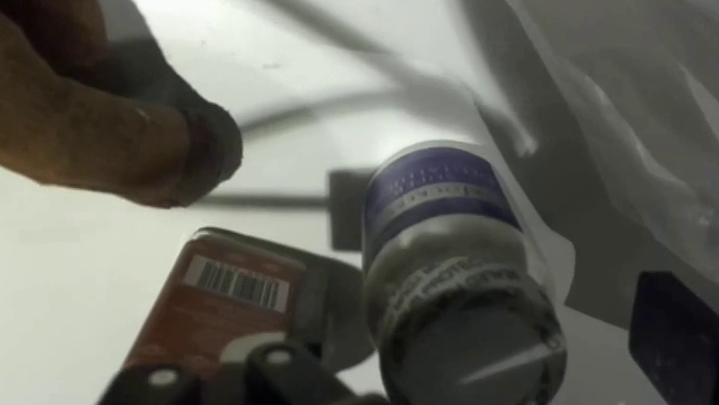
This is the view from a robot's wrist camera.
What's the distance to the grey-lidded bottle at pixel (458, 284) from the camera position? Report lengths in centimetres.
approx. 14 cm
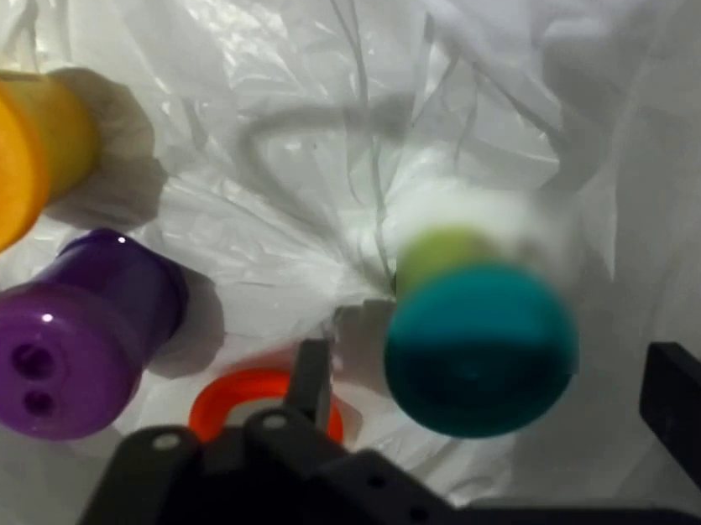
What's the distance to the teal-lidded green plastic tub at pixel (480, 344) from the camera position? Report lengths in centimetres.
approx. 16 cm
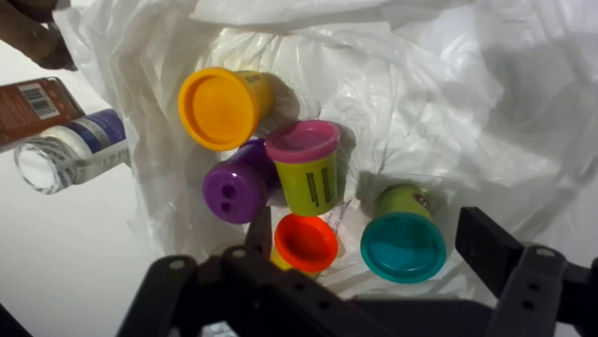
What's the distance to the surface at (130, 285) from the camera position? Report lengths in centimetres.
approx. 43 cm
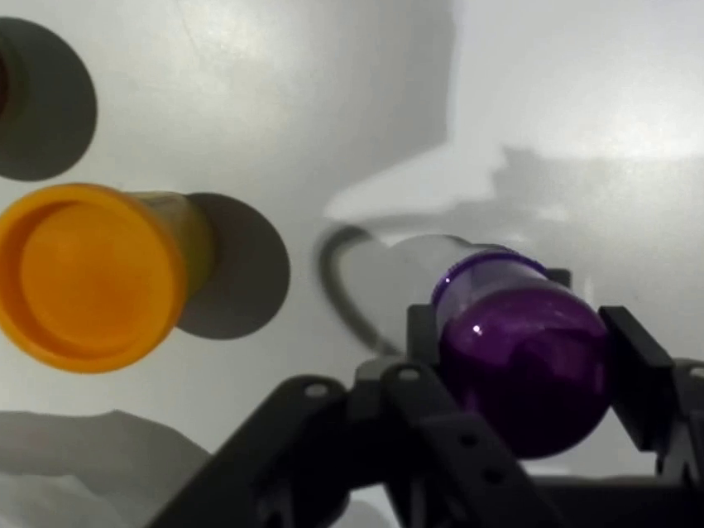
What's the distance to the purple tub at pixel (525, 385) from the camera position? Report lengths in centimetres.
approx. 14 cm
